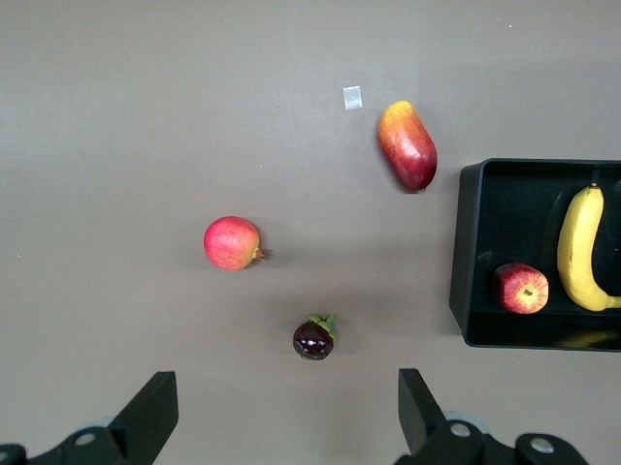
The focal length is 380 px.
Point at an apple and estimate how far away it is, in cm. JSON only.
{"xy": [518, 285], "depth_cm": 50.1}
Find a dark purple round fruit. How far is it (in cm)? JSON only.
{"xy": [313, 336], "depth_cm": 54.6}
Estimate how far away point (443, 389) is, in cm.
60.3
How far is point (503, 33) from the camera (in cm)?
49.8
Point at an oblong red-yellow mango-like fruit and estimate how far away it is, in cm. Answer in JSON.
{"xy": [406, 144], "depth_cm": 48.2}
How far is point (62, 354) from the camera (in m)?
0.632
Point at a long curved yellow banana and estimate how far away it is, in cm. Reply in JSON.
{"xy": [576, 239], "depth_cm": 51.4}
